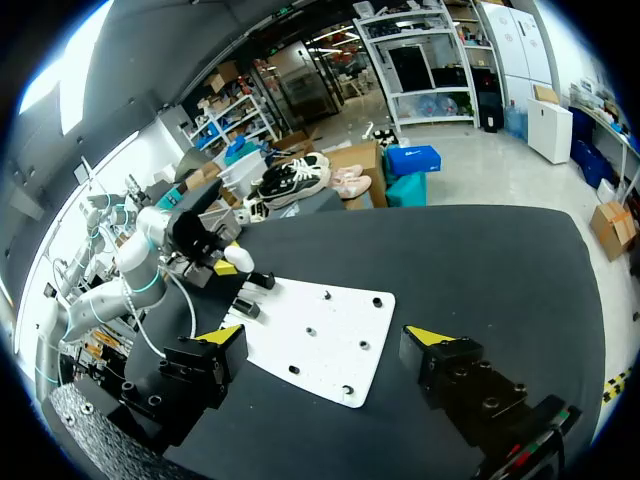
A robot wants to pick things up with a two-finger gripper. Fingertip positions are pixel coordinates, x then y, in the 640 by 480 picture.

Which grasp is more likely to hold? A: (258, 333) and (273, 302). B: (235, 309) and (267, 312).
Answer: B

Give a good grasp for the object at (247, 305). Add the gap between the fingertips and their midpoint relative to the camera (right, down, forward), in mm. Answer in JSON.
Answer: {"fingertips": [[245, 321], [255, 300]], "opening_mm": 43, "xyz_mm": [-132, 107, 348]}

